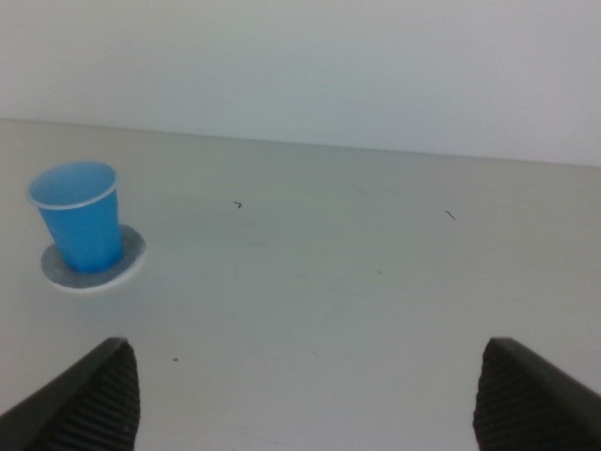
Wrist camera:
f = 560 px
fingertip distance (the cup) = 38.9 cm.
